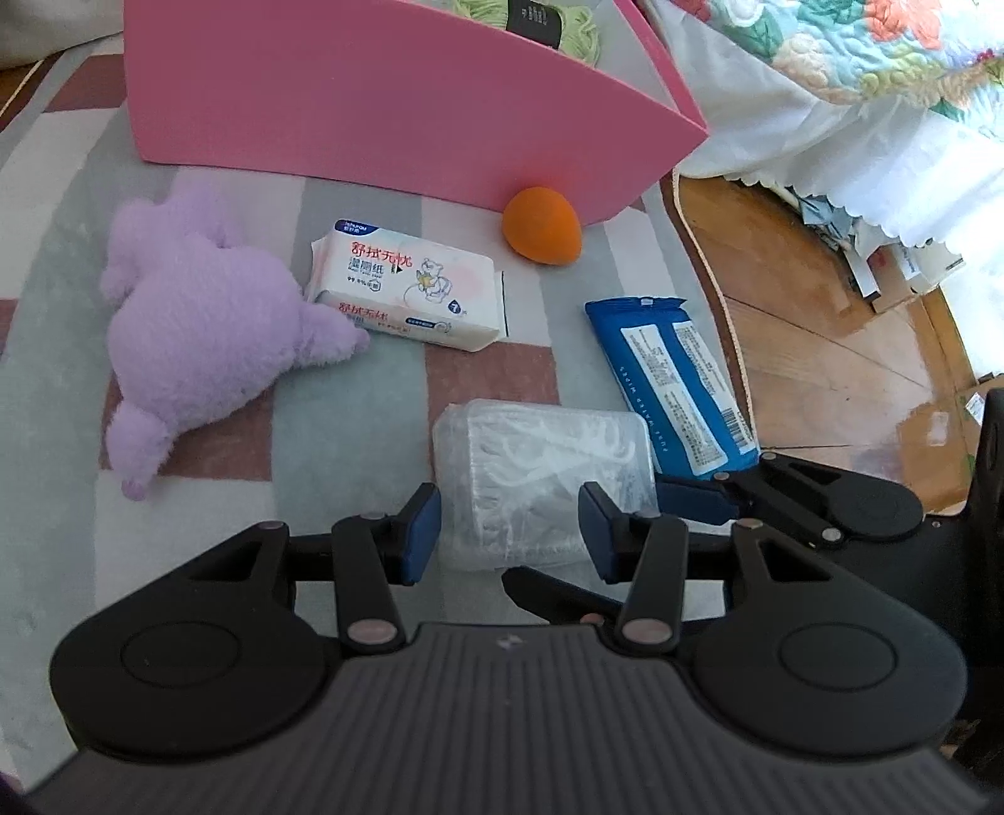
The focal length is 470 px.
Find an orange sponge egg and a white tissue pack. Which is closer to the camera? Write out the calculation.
Orange sponge egg: pixel (541, 227), depth ≈ 23.3 cm
White tissue pack: pixel (399, 284), depth ≈ 18.6 cm
Depths: 18.6 < 23.3
Closer: white tissue pack
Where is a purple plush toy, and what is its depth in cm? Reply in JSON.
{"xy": [214, 318], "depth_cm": 12.9}
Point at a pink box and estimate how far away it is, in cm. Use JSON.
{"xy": [399, 94], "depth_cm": 16.8}
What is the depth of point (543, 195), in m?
0.230
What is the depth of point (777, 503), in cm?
15.5
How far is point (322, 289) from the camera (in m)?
0.169
